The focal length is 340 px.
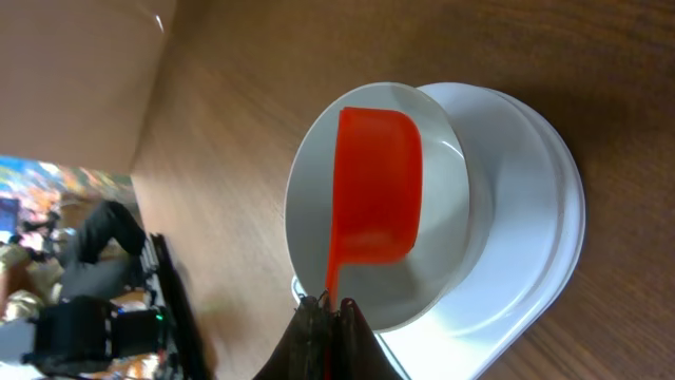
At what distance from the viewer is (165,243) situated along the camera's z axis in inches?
24.79

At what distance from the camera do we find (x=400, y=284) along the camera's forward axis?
0.191 meters

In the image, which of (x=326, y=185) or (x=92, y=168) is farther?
(x=92, y=168)

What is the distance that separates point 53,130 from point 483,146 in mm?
946

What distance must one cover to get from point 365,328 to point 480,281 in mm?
115

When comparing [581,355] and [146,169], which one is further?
[146,169]

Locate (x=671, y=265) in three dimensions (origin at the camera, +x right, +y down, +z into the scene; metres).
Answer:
(0.146, 0.033, 0.147)

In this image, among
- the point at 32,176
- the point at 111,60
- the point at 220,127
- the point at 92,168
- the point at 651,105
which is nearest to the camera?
the point at 651,105

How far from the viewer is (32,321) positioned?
407 millimetres

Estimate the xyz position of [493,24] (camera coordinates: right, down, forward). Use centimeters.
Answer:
(10.3, -10.7, 22.1)

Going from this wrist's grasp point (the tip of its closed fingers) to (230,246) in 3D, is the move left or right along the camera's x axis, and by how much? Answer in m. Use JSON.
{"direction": "left", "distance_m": 0.135}

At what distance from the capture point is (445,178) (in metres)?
0.184

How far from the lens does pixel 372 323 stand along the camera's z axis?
0.532 feet

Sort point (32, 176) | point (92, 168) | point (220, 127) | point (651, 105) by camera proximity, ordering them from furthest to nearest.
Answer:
point (32, 176) > point (92, 168) > point (220, 127) > point (651, 105)

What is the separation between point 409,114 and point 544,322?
5.12 inches

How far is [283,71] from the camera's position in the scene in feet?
1.319

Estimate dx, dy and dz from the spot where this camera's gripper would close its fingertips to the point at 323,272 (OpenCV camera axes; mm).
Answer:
(-6, 14, 105)

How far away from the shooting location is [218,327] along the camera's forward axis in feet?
1.436

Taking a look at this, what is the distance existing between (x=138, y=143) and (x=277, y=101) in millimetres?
649

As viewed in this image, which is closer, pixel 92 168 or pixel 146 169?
pixel 146 169

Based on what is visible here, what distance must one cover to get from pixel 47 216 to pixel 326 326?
2.787 meters

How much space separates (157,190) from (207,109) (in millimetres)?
255

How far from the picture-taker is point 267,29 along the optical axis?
1.467 ft

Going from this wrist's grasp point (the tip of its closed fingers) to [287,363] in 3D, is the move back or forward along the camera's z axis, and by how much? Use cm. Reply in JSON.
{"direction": "back", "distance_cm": 3.5}

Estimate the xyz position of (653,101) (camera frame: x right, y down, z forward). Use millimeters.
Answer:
(149, -41, 158)

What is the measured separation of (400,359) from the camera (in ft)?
0.701

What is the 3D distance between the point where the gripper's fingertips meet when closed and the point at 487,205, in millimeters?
97
